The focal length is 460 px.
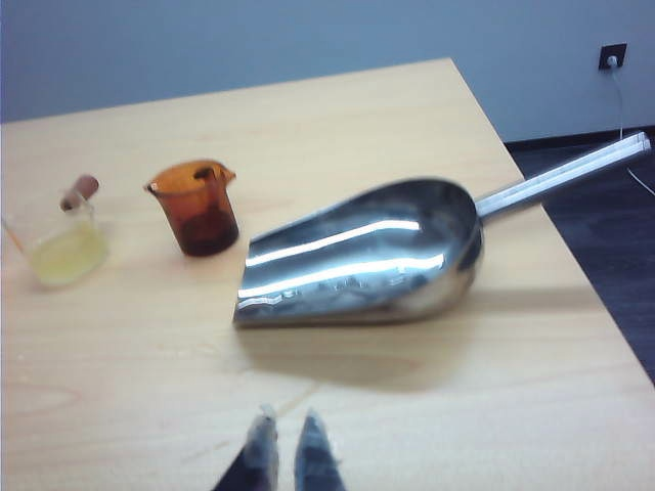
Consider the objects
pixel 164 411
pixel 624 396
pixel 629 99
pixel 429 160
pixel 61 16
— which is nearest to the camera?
pixel 624 396

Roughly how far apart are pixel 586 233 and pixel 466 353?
145.4cm

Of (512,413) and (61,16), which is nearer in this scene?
(512,413)

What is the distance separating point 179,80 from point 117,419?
1.600 metres

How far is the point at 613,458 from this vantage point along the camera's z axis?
0.203 m

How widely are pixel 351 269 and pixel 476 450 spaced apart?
130 mm

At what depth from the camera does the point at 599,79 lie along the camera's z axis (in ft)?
5.802

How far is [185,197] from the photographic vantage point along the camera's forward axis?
0.342m

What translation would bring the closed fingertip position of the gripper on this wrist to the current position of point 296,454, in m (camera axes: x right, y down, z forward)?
(-0.009, 0.065, 0.130)

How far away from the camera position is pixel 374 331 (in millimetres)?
283

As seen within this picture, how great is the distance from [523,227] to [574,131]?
5.958ft

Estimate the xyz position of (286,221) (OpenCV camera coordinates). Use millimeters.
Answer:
(-41, -20, 401)

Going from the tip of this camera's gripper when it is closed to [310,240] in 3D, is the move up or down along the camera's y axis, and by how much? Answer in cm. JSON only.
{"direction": "up", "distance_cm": 3.9}

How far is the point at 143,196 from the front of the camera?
1.575 feet

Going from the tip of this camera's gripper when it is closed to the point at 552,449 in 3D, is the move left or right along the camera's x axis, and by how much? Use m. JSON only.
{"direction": "right", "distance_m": 0.107}

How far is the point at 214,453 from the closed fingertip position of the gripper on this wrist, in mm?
161

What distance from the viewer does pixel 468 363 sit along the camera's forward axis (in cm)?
25.5

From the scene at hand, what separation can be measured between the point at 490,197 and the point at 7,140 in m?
0.733

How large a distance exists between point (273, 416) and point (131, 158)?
43.8cm

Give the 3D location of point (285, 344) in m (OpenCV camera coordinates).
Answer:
(-0.030, 0.062, 0.286)

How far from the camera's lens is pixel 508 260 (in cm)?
31.9

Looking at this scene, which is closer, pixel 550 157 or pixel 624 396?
pixel 624 396

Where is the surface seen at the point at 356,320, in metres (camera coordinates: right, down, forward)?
(0.014, 0.047, 0.282)

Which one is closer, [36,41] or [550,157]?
[36,41]

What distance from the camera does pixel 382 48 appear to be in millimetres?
1639

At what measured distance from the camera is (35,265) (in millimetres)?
375

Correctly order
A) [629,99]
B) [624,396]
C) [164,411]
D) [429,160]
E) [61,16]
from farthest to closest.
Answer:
[629,99]
[61,16]
[429,160]
[164,411]
[624,396]
